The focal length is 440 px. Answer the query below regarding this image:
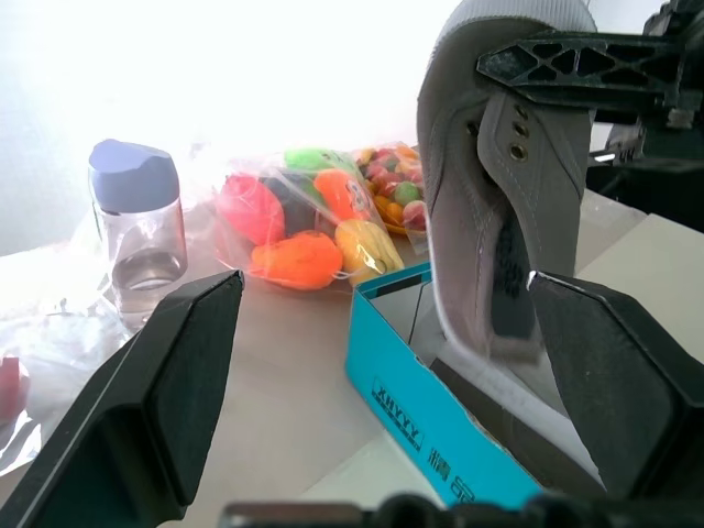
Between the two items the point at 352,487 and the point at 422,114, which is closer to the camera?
the point at 422,114

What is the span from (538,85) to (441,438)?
0.194 m

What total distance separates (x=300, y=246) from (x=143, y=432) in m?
0.319

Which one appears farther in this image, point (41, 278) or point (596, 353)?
point (41, 278)

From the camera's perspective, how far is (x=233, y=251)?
382 millimetres

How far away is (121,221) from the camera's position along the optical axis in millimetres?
264

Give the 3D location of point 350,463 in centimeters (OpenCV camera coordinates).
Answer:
(0.0, 12.8, 27.9)

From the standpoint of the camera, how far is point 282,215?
37.0 centimetres

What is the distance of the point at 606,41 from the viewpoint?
0.451 feet

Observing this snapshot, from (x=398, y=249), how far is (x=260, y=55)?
0.320 metres

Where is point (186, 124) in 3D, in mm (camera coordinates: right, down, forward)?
(-198, -171, 518)

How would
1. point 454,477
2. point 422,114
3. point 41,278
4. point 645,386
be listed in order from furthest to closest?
point 41,278
point 454,477
point 422,114
point 645,386

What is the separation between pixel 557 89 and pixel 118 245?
0.257 meters

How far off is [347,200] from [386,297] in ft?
0.458

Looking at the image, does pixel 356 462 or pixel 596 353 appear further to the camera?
pixel 356 462

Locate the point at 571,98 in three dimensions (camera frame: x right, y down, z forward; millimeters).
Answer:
(75, -57, 145)

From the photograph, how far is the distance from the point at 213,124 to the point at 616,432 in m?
0.557

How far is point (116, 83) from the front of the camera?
455 mm

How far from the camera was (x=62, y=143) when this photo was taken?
43.9 centimetres

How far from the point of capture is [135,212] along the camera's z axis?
0.870 ft

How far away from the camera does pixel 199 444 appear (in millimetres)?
75

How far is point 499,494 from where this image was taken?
22.3 cm

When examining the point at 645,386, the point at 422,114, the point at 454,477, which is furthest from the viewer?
the point at 454,477
